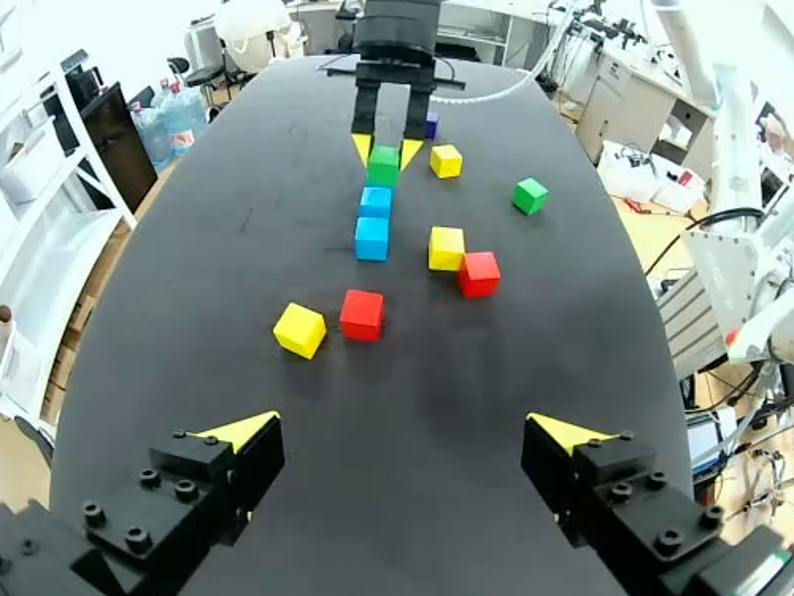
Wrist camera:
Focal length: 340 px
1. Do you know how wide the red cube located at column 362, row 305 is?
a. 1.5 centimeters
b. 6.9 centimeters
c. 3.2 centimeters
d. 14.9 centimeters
c
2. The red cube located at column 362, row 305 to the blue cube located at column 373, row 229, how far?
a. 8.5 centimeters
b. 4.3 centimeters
a
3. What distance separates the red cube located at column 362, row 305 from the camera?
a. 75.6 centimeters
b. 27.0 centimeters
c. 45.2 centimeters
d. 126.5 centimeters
b
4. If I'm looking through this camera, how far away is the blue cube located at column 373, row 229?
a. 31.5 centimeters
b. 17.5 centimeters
a
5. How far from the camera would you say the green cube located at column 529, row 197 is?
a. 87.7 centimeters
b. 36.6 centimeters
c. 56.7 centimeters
b
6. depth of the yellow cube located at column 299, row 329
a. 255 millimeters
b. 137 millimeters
a
